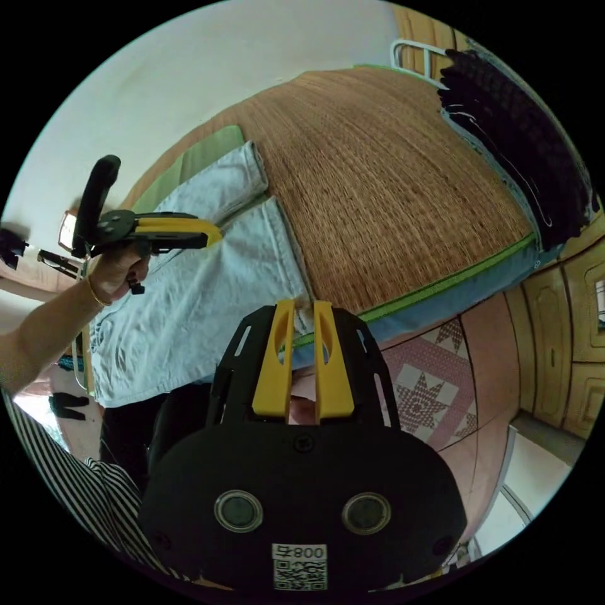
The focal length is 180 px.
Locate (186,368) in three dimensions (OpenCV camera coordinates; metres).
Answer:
(-0.214, 0.110, 0.265)

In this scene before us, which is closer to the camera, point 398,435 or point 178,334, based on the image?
point 398,435

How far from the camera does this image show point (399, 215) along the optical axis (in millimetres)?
212

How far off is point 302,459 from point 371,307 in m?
0.190

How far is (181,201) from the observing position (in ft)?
1.153

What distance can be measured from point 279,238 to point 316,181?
0.409ft

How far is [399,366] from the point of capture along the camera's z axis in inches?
28.93

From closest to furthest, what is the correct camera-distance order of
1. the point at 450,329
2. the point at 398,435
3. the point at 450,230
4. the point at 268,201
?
1. the point at 398,435
2. the point at 450,230
3. the point at 268,201
4. the point at 450,329

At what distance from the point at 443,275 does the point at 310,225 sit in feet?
0.660

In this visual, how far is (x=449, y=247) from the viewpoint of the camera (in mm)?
188

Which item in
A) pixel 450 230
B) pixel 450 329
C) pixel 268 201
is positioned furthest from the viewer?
pixel 450 329

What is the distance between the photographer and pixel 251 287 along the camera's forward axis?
0.833 feet

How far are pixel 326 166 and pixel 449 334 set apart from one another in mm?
876

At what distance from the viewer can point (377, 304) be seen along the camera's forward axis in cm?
20.5

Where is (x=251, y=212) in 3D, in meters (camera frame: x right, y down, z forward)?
(-0.095, -0.171, 0.279)

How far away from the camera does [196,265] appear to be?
0.297 metres

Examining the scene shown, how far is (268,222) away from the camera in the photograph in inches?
10.30

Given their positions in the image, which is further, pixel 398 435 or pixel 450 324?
pixel 450 324

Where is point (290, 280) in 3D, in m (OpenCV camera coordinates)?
(-0.020, -0.038, 0.239)

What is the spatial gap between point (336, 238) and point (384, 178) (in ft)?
0.473

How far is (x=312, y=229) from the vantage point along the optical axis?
0.803ft

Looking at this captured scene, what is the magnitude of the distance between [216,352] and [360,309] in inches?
8.83

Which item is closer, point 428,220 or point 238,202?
point 428,220
